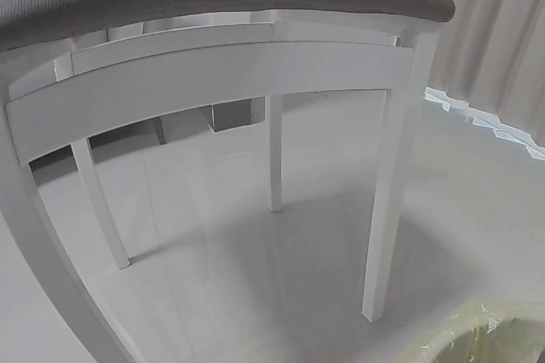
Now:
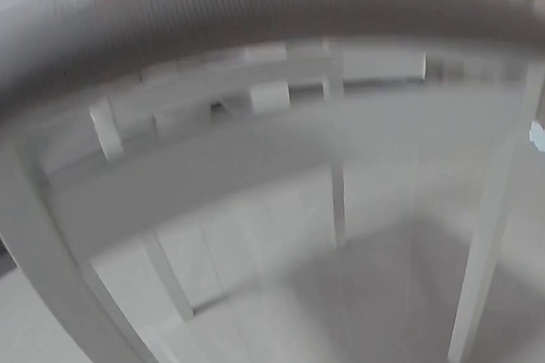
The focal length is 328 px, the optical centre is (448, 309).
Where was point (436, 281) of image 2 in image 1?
[364, 245]
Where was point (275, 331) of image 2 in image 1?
[204, 281]
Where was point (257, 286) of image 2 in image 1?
[193, 240]
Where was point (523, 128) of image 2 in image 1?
[418, 83]
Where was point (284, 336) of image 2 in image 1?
[211, 286]
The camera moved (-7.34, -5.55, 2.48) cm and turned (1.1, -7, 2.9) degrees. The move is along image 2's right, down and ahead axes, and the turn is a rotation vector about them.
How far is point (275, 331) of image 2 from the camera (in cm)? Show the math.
Same point in image 1: (204, 281)
Lens distortion: too large to triangulate
Estimated depth ≈ 51.7 cm
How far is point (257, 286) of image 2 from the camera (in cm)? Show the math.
Same point in image 1: (193, 240)
Lens distortion: too large to triangulate
Estimated depth ≈ 58.0 cm
